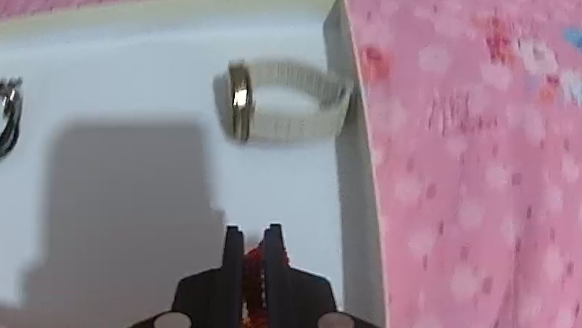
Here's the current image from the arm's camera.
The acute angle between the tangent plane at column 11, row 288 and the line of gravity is 89°.
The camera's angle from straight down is 32°.
